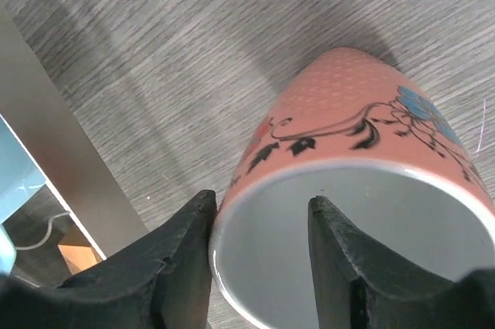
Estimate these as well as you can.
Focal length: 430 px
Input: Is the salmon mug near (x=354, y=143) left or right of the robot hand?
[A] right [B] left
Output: A
